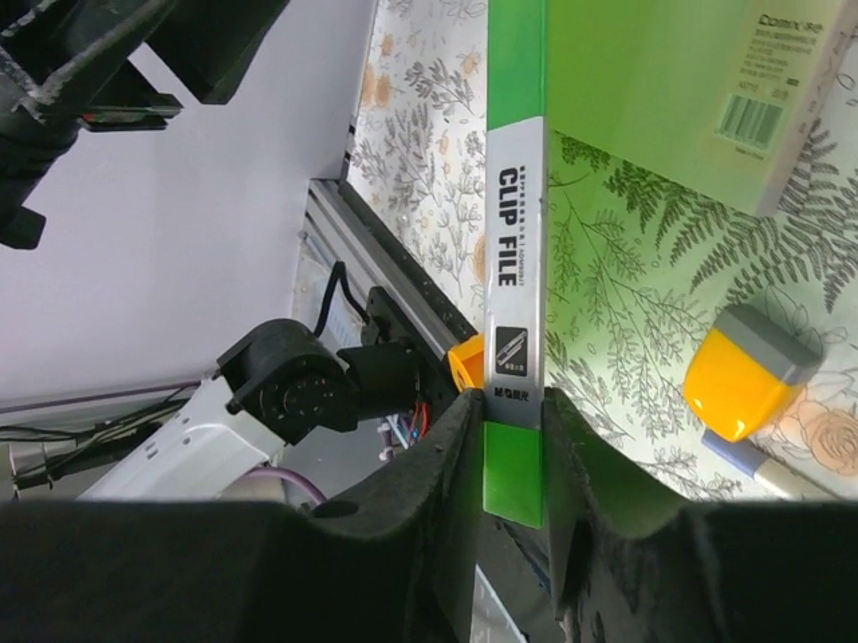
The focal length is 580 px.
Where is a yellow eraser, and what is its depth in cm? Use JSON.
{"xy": [754, 367], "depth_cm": 24.3}
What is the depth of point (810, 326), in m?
0.245
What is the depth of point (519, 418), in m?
0.140
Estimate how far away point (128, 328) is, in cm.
66.8
